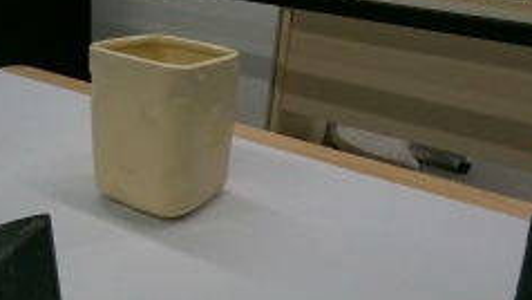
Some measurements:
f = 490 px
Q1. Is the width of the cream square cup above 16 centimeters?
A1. no

